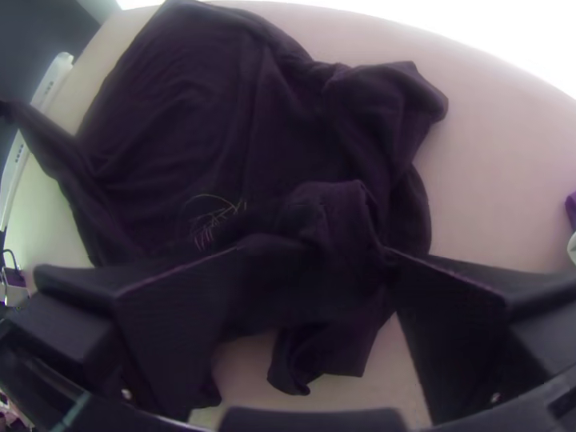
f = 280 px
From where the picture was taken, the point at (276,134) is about 23 centimetres away.
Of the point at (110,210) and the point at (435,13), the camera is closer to the point at (435,13).
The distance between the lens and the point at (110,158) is 30 centimetres.
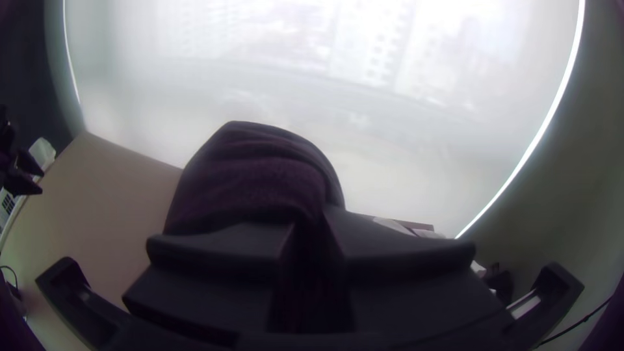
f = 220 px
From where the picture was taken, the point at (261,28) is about 43 centimetres away.
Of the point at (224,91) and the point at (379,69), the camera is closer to the point at (379,69).
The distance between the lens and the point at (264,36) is 44 centimetres.
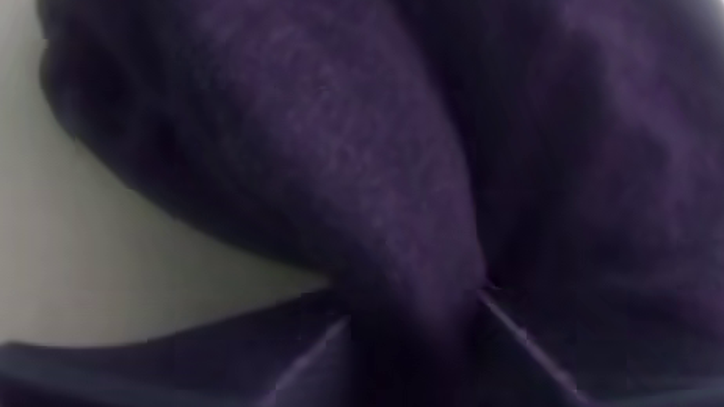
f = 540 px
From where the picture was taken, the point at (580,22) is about 10 centimetres away.
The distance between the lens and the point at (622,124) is 10 centimetres.
